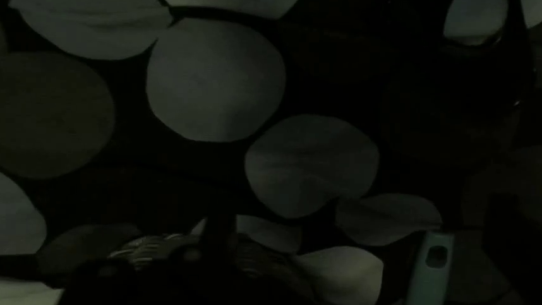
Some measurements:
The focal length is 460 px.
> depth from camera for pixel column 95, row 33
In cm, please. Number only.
25.9
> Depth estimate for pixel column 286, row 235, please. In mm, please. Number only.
314
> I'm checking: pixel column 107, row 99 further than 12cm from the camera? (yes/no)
yes
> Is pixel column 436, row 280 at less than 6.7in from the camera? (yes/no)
no
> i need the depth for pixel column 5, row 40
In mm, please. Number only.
259
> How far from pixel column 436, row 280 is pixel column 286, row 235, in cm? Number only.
11.0
